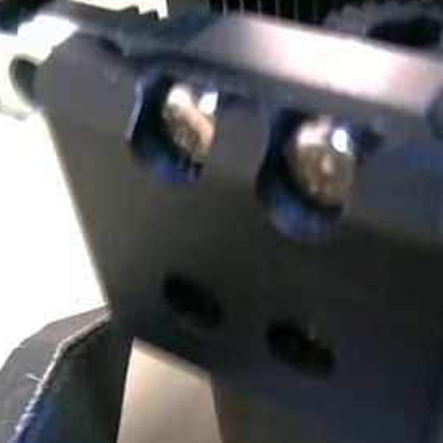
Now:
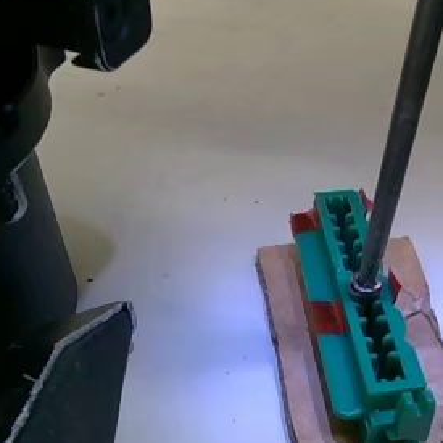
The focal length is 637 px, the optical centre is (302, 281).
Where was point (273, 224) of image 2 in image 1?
out of view
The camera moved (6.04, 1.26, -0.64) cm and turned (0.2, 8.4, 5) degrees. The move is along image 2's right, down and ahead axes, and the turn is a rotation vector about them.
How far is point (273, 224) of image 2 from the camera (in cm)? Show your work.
Same point in image 1: out of view, so can't triangulate
Depth ~ 12.6 cm
